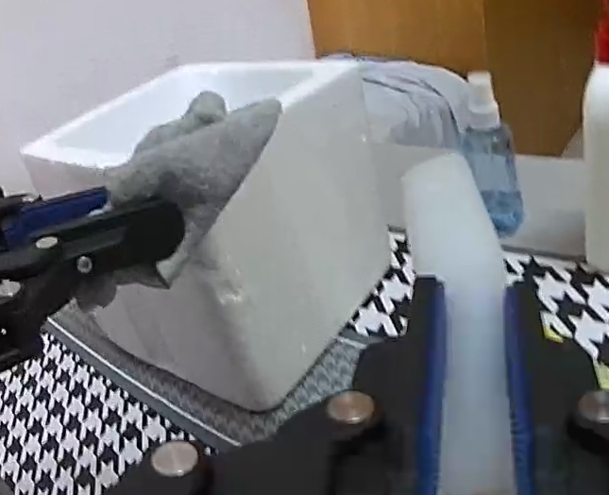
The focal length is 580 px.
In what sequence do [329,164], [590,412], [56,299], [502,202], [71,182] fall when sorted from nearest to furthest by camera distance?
[590,412]
[56,299]
[71,182]
[329,164]
[502,202]

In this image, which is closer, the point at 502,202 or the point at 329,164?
the point at 329,164

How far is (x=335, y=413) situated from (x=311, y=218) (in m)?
0.269

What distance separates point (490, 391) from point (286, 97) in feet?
0.812

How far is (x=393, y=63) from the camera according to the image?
60.95 inches

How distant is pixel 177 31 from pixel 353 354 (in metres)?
1.205

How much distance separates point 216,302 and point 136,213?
0.125m

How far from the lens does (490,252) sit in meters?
0.135

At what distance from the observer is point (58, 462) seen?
0.346m

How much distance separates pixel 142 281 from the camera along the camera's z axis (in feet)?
0.637

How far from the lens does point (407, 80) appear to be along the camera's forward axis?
1.459 metres

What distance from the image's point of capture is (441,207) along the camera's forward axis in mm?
148

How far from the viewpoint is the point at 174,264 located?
0.633 feet

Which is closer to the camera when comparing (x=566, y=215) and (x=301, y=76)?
(x=301, y=76)

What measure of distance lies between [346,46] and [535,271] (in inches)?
56.33

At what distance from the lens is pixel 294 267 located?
34.3cm

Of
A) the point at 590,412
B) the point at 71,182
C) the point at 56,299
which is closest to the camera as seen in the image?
the point at 590,412

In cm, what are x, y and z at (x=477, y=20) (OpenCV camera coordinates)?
(43.0, -58.3, 135.4)

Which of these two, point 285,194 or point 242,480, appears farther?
point 285,194

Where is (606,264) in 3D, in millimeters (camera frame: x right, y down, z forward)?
(205, 16, 360)

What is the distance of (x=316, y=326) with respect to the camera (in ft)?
1.214

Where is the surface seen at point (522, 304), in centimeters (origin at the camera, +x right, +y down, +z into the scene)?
(4.1, 1.2, 10.6)

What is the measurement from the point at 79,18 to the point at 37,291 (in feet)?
3.955
